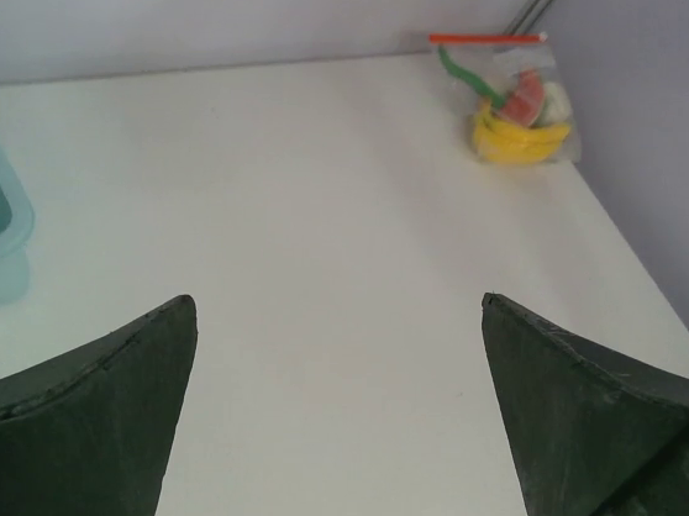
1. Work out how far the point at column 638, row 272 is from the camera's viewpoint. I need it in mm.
780 millimeters
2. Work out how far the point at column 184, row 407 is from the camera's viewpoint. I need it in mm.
460 millimeters
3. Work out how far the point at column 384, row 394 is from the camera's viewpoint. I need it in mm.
536 millimeters
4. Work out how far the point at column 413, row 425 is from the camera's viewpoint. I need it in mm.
531 millimeters
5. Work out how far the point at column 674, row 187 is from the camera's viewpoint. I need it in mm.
777 millimeters
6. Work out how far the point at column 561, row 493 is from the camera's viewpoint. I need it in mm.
97 millimeters
